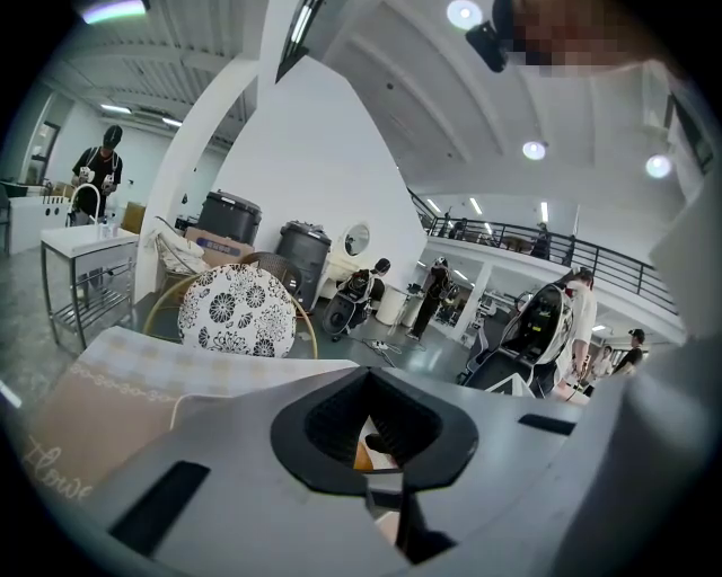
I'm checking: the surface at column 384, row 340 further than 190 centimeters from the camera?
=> Yes.
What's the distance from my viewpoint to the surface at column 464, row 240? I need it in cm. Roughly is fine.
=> 505 centimeters.
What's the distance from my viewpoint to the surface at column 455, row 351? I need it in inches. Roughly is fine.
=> 132 inches.
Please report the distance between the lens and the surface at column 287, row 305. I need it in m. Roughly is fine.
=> 0.57 meters.
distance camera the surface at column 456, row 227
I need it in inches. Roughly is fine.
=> 214 inches.
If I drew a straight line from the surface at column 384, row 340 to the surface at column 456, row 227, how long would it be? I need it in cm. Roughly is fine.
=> 515 centimeters.
